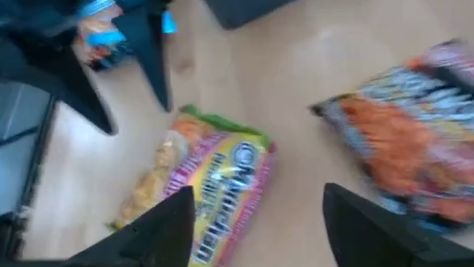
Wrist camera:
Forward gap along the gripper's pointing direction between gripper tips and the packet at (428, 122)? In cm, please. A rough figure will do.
The fingertips would draw even with the packet at (428, 122) after a forward move of 7 cm.
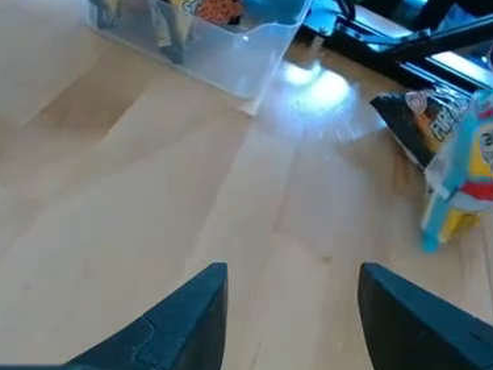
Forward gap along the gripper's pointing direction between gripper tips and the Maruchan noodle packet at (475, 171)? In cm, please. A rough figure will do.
The fingertips would draw even with the Maruchan noodle packet at (475, 171) after a forward move of 21 cm.
